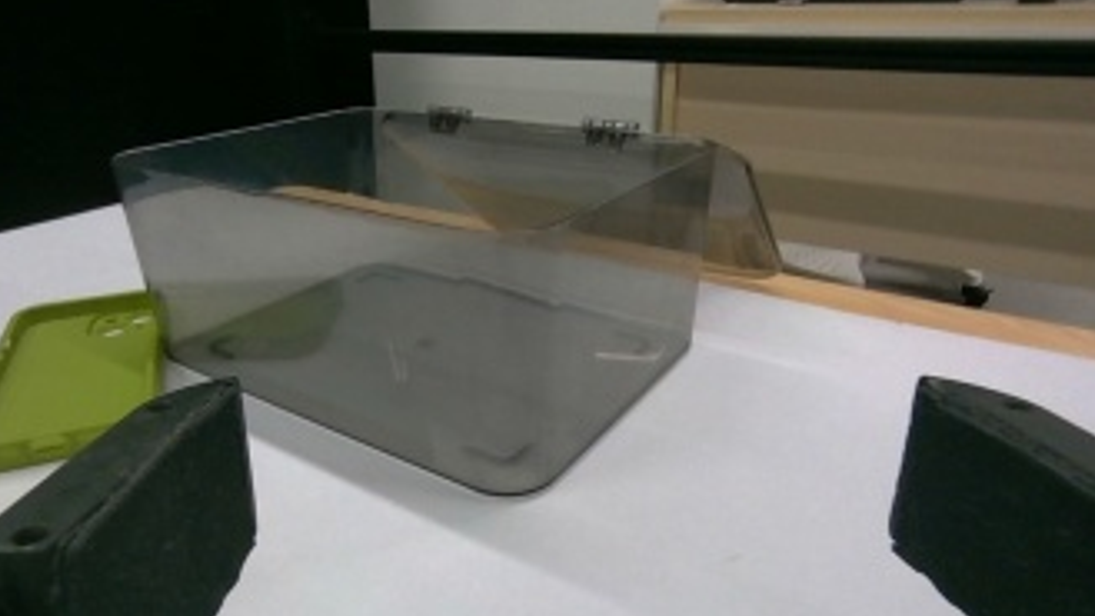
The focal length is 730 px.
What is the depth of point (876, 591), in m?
0.214
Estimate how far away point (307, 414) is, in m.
0.302
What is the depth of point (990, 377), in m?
0.327
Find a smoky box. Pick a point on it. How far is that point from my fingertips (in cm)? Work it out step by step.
Where the fingertips would meet: at (565, 404), depth ≈ 11.2 cm
Smoky box: at (421, 321), depth ≈ 23.8 cm
Forward = object depth − fingertip depth = 23.8 − 11.2 = 12.6 cm
Right of the fingertips ≈ -3.7 cm
Down from the fingertips ≈ -2.0 cm
Total distance = √(forward² + right² + down²) = √(12.6² + (-3.7)² + (-2.0)²) = 13.3 cm
